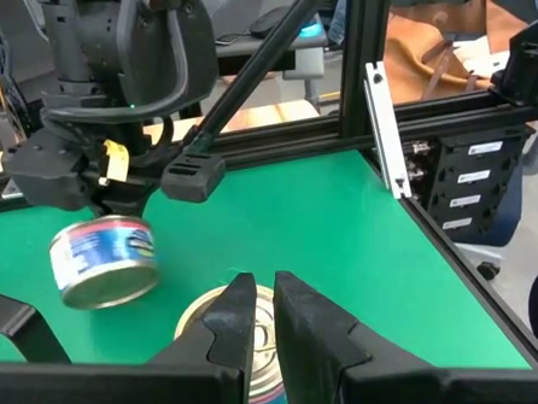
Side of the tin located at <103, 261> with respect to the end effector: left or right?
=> left
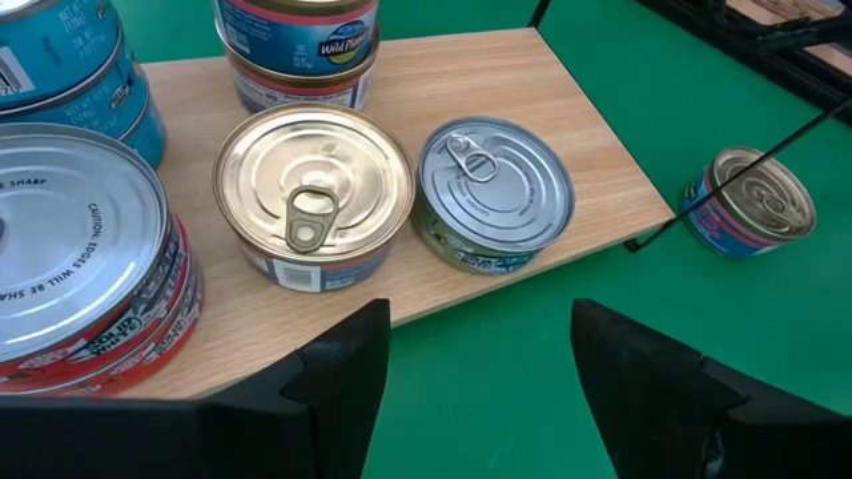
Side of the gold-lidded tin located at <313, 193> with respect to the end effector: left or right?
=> left
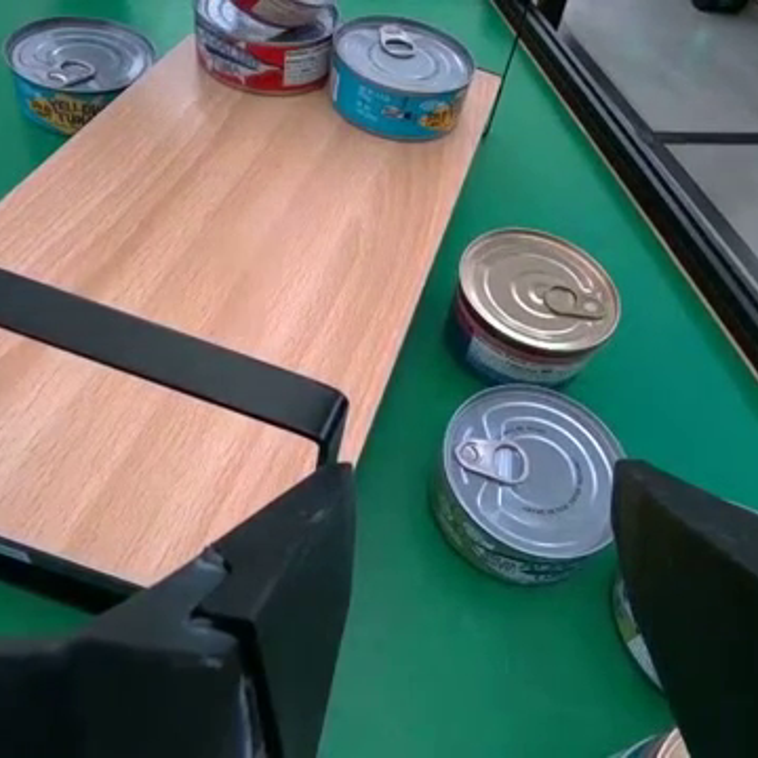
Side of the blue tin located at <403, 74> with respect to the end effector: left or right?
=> left
